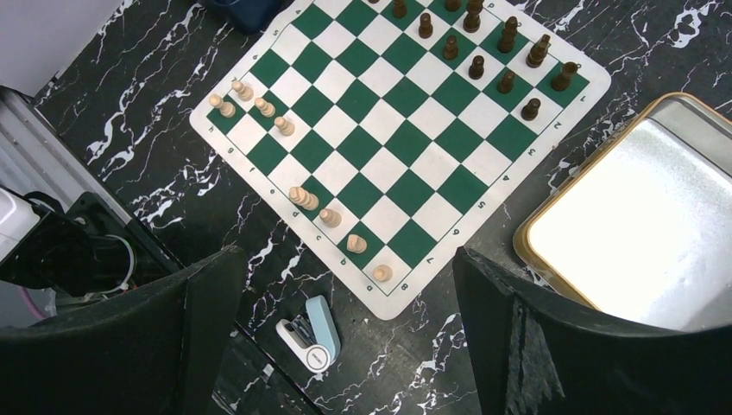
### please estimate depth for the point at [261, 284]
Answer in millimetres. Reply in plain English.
In camera coordinates, the point at [261, 284] has a depth of 401 millimetres.

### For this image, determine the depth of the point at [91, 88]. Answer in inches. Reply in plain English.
Along the camera's viewing axis, the point at [91, 88] is 18.9 inches out.

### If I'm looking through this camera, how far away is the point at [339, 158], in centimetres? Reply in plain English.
In camera coordinates, the point at [339, 158] has a depth of 40.4 centimetres.

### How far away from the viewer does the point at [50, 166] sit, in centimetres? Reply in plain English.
The distance from the camera to the point at [50, 166] is 47.8 centimetres.

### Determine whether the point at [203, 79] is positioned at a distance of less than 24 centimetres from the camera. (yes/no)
no

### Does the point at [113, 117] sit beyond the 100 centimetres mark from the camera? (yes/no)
no

